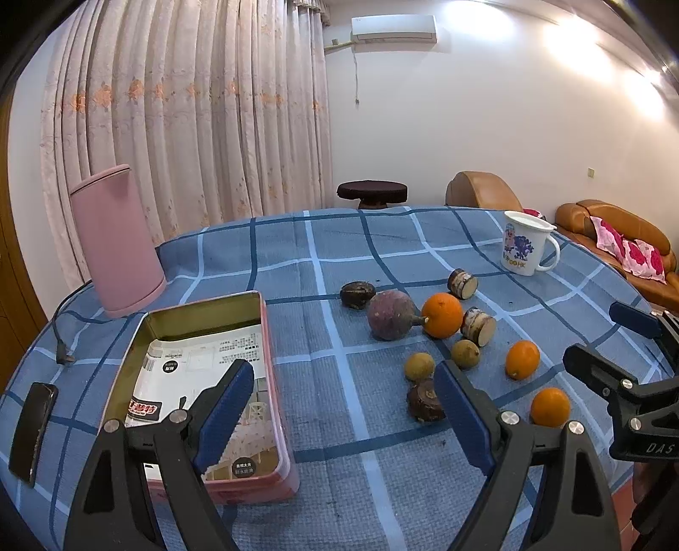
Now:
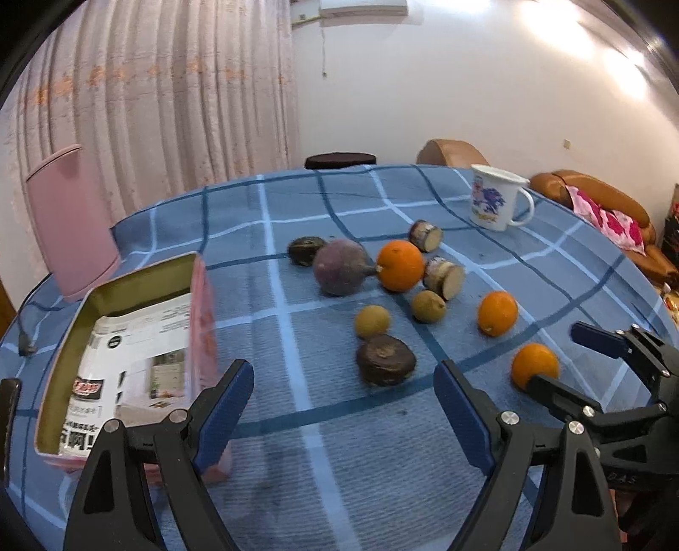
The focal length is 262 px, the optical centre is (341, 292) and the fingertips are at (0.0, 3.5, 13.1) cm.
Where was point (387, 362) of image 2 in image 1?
[434, 402]
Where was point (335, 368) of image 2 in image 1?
[388, 406]
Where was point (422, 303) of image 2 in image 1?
[461, 351]
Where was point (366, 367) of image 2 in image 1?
[415, 406]
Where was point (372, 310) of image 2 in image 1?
[420, 357]
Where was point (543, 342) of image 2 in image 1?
[559, 385]
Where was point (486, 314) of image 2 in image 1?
[513, 360]
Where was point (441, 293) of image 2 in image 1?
[476, 341]
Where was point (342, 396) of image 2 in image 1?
[394, 429]
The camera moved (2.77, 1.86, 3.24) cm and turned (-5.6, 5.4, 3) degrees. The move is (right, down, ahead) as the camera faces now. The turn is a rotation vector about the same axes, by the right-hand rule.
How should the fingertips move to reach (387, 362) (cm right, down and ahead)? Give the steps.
Same point in image 1: (434, 402)
Lens distortion: too large to triangulate
Depth by eye ~ 15.1 cm
Right of the camera ~ 2.8 cm
Down from the camera ~ 4.2 cm
From the fingertips = (right, down, depth) - fingertips = (2.8, 4.2, 15.1) - (0.0, 3.5, 13.1) = (2.8, 0.7, 2.0) cm
Is that point where the fingertips would close? no
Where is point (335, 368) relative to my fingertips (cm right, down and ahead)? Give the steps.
Same point in image 1: (388, 406)
Lens distortion: too large to triangulate
Depth by eye ~ 17.5 cm
Right of the camera ~ -0.4 cm
Down from the camera ~ 5.3 cm
From the fingertips = (right, down, depth) - fingertips = (-0.4, 5.3, 17.5) - (0.0, 3.5, 13.1) = (-0.4, 1.8, 4.4) cm
Is that point where the fingertips would close? no
